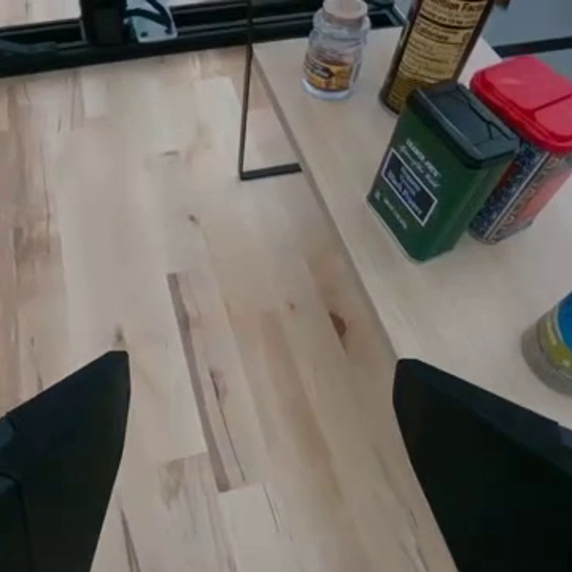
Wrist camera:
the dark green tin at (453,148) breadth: 58 mm
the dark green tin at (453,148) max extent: 85 mm
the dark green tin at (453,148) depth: 248 mm
